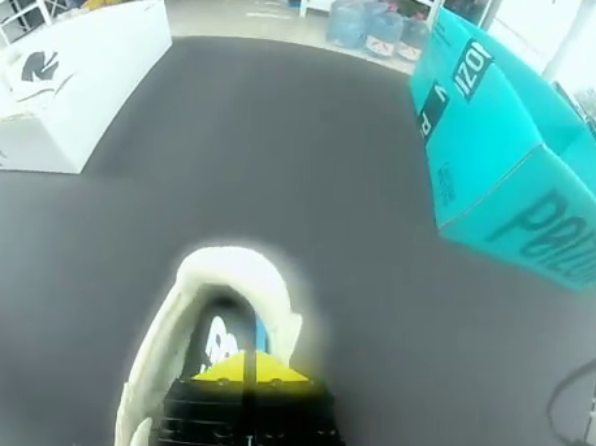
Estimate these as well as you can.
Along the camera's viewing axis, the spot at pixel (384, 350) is 0.207 meters out.
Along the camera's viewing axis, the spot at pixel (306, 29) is 1.927 meters out.
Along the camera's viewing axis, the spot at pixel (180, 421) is 0.058 meters out.
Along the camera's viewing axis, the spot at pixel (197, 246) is 0.221 meters out.
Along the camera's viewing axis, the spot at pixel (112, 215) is 0.220 meters out.
